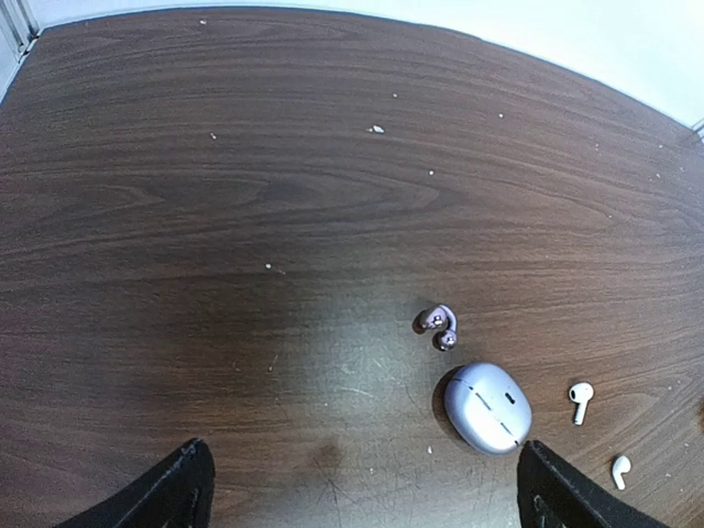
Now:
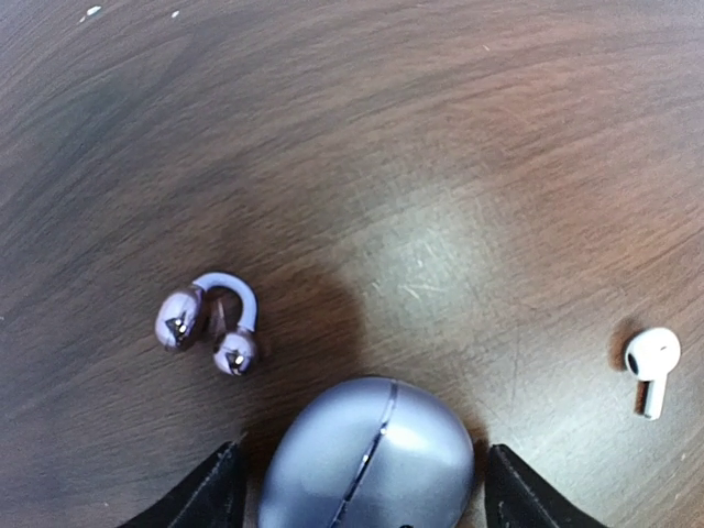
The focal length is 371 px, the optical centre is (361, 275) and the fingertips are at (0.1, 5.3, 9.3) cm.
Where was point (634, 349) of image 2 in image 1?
[574, 388]
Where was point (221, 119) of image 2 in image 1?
[451, 244]
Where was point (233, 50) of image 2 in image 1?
[459, 213]
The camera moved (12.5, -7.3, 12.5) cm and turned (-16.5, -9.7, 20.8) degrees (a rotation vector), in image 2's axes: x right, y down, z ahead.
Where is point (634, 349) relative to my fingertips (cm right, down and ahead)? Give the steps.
In image 1: (574, 388)
Lens distortion: large, but it has little effect on this depth
With the camera's turn undone = (574, 388) rotated by (16.5, 9.7, -20.8) degrees = (673, 184)
Shift in y = 184 - 349 = -165 px
Pixels from centre = 184 - 275 = -91 px
Depth = (focal length · move down - pixels from centre · move ahead) / shift = (371 · (-7.3) - (-91) · 12.5) / (-165) = (-2708.3 - (-1137.5)) / (-165) = -1570.8 / (-165) = 9.5 cm
Right of the camera ≈ 8.7 cm
Down from the camera ≈ 2.4 cm
Offset = (right, down, depth) - fingertips = (8.7, 2.4, 9.5) - (0.1, 5.3, 9.3) = (8.6, -2.9, 0.2) cm
Between the fingers? no
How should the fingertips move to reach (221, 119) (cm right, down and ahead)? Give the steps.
In image 1: (451, 244)
Lens distortion: large, but it has little effect on this depth
With the camera's turn undone = (451, 244) rotated by (16.5, 9.7, -20.8) degrees = (490, 79)
Shift in x = 490 - 221 = 269 px
Pixels from centre = 490 - 361 = 129 px
Depth = (focal length · move right - pixels from centre · move ahead) / shift = (371 · 12.5 - 129 · 12.5) / 269 = (4637.5 - 1612.5) / 269 = 3025 / 269 = 11.2 cm
Right of the camera ≈ -4.8 cm
Down from the camera ≈ -5.3 cm
Offset = (right, down, depth) - fingertips = (-4.8, -5.3, 11.2) - (0.1, 5.3, 9.3) = (-4.9, -10.6, 1.9) cm
Between the fingers? no
